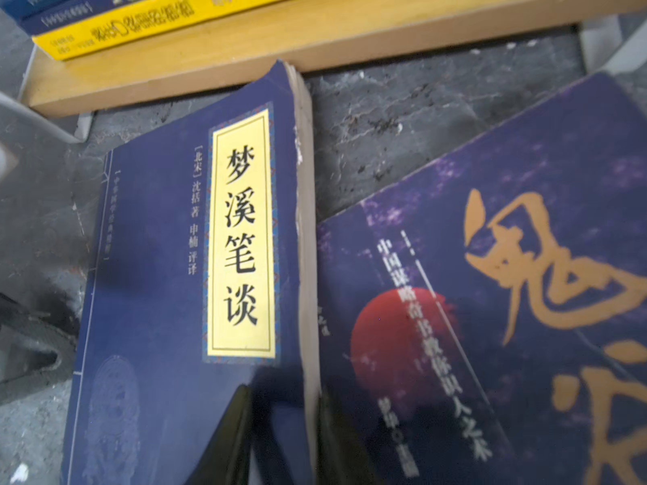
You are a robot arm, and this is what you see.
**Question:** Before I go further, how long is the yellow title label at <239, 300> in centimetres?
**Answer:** 9.1

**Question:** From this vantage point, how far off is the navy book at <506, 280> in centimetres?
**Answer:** 8.4

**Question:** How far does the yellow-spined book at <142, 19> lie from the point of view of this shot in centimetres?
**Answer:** 12.5

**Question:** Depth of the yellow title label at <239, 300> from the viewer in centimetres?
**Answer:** 10.3

